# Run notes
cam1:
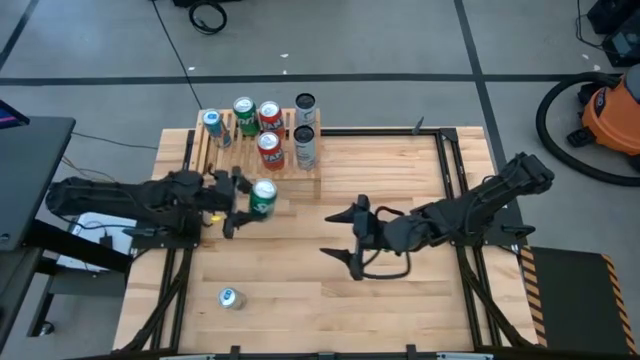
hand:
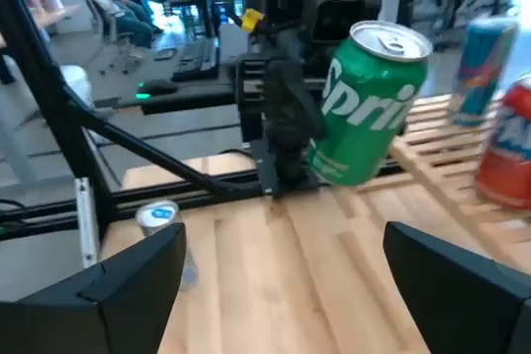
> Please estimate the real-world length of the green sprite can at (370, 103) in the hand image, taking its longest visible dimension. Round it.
About 13 cm
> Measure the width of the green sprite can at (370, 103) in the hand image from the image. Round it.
About 6 cm
